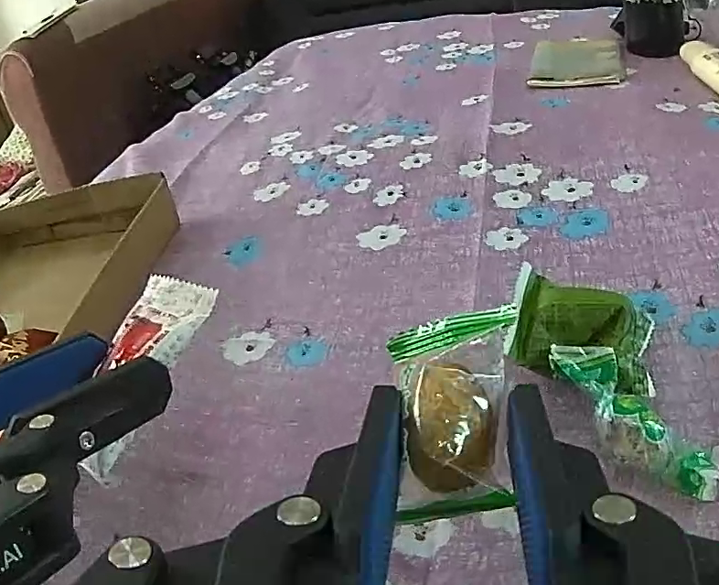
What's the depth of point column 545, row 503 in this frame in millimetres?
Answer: About 80 mm.
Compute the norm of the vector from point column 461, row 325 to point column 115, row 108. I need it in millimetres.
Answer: Best guess: 1484 mm.
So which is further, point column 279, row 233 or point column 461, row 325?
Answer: That's point column 279, row 233.
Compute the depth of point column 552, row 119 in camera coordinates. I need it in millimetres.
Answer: 360 mm from the camera.
